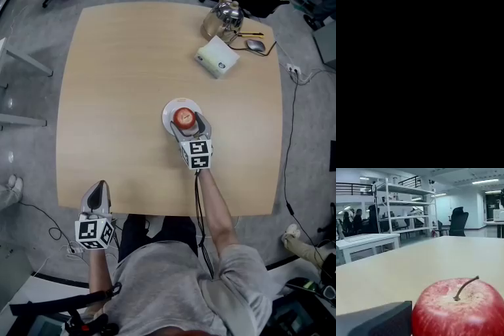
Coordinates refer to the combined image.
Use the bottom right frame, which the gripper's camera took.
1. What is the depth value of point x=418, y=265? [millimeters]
376 mm or so.
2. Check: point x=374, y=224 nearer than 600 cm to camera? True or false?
True.
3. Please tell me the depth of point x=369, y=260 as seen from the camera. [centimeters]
I'd say 50.9 cm.
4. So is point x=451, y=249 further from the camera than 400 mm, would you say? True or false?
True.
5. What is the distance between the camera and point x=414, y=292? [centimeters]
I'd estimate 23.3 cm.
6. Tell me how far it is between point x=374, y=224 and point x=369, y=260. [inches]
My estimate is 134.4 in.
